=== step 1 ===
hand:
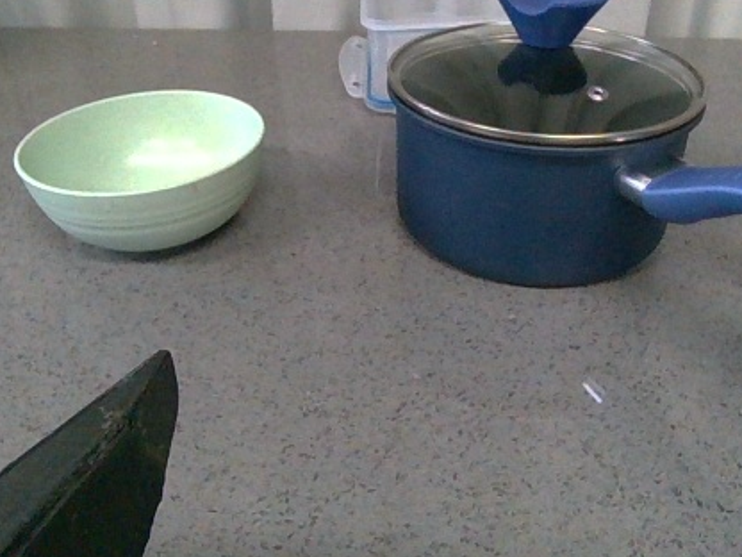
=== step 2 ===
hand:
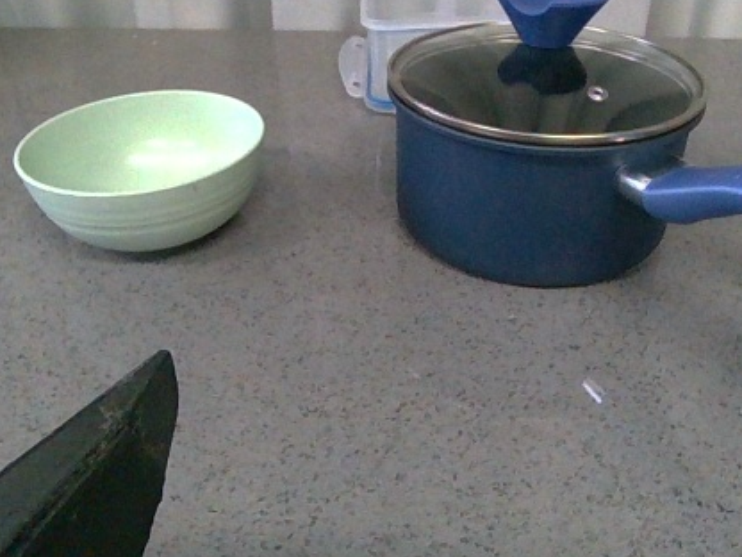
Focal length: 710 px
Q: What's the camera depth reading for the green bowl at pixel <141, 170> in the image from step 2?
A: 448 mm
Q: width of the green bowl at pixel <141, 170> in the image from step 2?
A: 119 mm
